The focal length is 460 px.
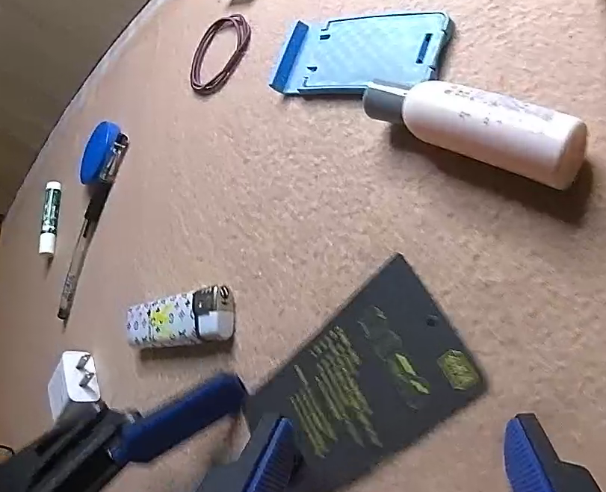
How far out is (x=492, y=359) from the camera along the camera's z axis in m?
0.12

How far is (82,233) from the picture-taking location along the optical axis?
316 millimetres

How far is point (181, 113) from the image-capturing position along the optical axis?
261mm

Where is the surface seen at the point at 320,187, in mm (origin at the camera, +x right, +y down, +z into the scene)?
(6, -22, 173)

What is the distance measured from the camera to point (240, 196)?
20.4 cm

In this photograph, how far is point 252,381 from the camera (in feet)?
0.58

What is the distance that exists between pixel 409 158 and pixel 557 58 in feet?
0.20

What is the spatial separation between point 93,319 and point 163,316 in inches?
4.59

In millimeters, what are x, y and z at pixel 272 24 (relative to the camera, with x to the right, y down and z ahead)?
(-21, -116, 222)

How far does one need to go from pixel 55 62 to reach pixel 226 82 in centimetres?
31.7

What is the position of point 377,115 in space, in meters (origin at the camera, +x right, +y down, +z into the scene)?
(0.023, -0.044, 0.147)

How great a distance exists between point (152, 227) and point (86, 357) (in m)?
0.10

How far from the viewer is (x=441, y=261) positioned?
0.13m

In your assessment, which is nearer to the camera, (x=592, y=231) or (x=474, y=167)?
(x=592, y=231)

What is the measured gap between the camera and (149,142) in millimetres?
282

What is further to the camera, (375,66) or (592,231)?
(375,66)

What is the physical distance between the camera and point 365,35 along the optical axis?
0.556 feet

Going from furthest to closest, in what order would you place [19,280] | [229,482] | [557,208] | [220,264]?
[19,280] > [220,264] > [557,208] > [229,482]

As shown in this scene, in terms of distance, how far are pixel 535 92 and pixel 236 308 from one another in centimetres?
14.0

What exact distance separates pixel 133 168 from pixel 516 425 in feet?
0.89

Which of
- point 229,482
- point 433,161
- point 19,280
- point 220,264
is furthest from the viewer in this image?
point 19,280

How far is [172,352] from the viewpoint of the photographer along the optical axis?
0.22 meters
